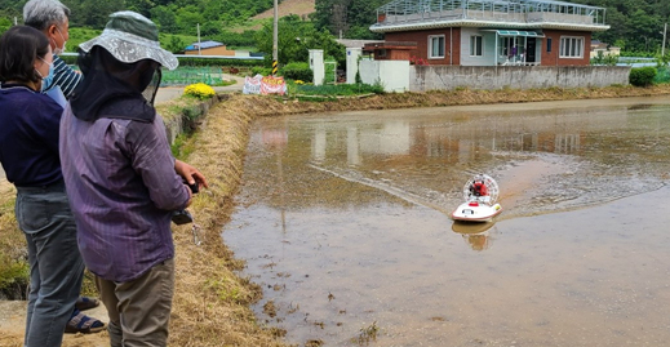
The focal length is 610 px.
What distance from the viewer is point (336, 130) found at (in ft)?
56.3

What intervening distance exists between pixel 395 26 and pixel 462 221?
97.2 feet

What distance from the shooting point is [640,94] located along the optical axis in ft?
118

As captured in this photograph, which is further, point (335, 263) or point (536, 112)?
point (536, 112)

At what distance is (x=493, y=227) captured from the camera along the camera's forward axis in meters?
7.43

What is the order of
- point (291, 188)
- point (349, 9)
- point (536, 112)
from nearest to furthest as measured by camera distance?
point (291, 188) → point (536, 112) → point (349, 9)

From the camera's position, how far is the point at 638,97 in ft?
115

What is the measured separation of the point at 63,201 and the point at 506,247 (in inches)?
196

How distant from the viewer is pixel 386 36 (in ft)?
125

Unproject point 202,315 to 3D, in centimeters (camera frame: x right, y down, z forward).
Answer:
(-93, 100, 426)

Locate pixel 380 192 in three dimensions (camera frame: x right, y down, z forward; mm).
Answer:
(688, 296, 9338)

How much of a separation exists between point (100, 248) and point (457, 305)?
3369mm

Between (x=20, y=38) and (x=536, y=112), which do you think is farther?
(x=536, y=112)

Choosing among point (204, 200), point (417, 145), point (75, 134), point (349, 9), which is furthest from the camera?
point (349, 9)

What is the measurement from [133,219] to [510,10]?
36.8 metres

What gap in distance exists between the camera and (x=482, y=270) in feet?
19.5

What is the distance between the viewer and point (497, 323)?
472cm

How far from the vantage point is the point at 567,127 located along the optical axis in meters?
18.6

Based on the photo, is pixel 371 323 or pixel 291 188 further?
pixel 291 188

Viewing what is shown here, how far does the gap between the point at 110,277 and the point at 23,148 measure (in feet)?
2.85

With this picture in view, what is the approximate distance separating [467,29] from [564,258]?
96.1 feet

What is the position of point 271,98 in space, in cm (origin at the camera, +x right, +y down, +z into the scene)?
(-241, -284, 2328)

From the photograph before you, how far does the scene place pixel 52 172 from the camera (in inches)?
113
